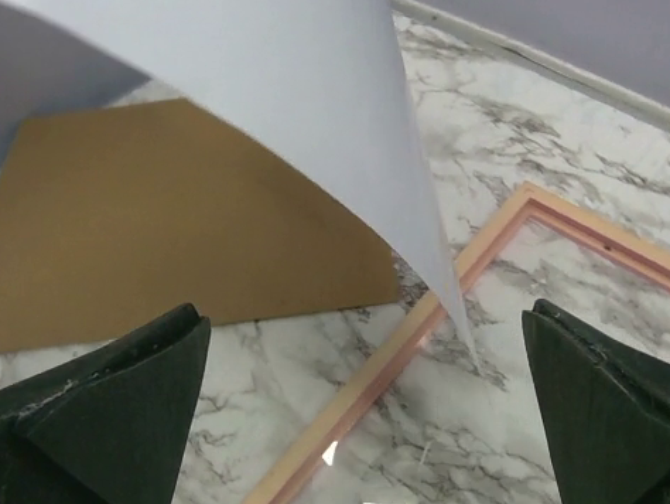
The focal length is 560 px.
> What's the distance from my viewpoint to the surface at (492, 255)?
approximately 47.3 centimetres
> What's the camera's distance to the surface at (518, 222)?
approximately 48.5 centimetres
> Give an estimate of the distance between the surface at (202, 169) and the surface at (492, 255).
approximately 31.1 centimetres
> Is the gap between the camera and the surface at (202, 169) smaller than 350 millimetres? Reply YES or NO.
NO
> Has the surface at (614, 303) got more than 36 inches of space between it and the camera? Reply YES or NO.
NO
